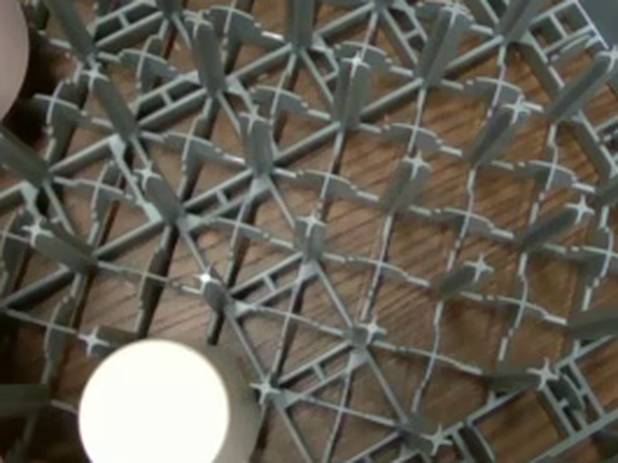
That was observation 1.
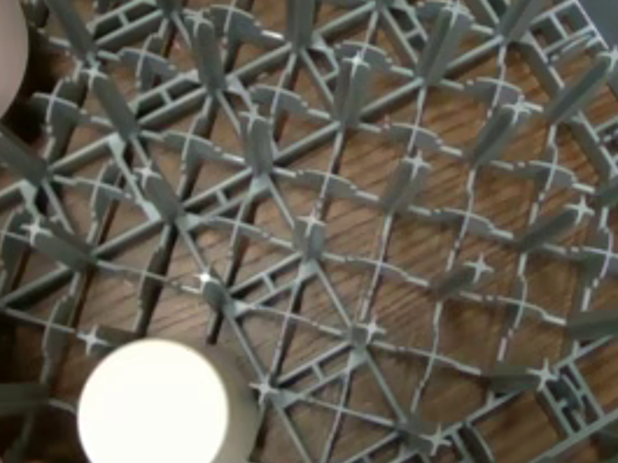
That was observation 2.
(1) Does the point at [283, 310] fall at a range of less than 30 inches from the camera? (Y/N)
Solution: Y
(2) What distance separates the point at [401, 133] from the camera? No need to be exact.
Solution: 16 inches
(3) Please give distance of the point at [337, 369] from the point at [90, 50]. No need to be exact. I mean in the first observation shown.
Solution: 9 inches
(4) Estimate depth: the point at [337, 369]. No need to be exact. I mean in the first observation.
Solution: 15 inches
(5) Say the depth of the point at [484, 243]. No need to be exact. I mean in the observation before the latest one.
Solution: 16 inches
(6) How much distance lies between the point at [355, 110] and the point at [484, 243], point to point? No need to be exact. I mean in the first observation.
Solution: 4 inches
